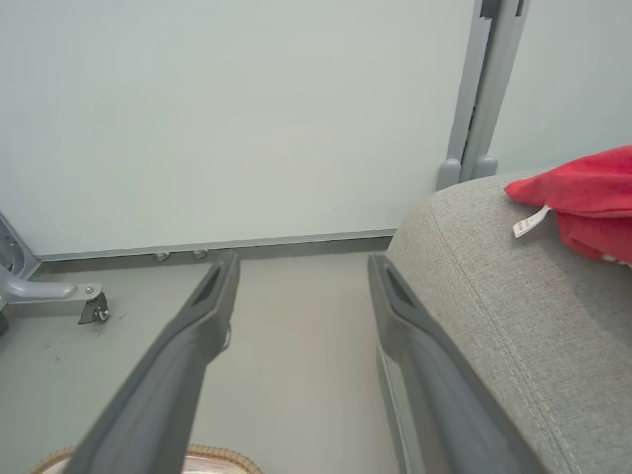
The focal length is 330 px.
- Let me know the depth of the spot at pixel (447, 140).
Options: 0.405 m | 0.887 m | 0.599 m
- 0.599 m
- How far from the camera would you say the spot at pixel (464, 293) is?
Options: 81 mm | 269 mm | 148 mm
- 269 mm
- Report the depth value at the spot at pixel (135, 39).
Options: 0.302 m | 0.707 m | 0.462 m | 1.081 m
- 0.462 m
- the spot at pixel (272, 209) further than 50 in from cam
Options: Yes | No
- No
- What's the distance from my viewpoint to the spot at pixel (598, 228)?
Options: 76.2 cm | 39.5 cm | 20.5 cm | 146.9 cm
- 20.5 cm
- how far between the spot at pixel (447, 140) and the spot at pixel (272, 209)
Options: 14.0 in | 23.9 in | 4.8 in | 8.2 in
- 14.0 in
